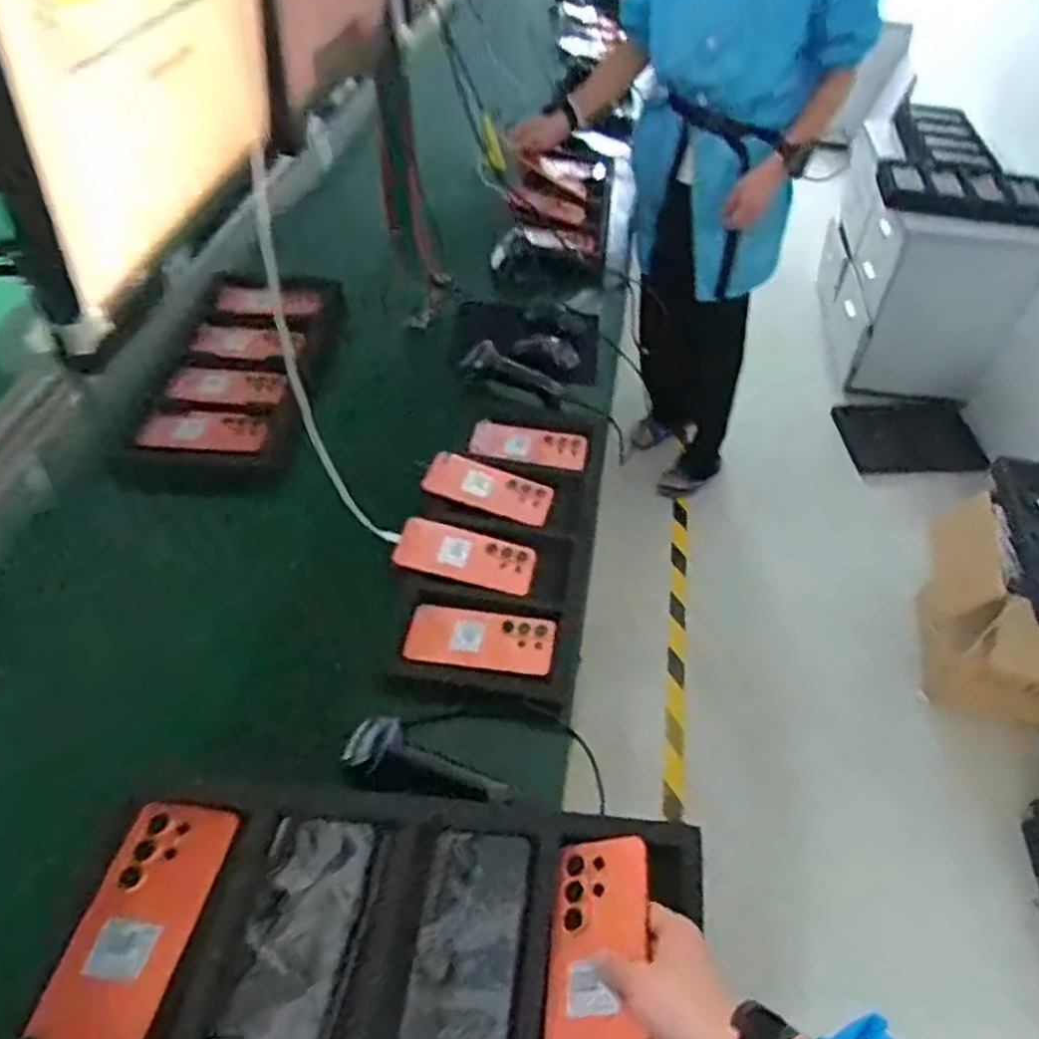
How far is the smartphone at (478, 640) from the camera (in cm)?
91.3
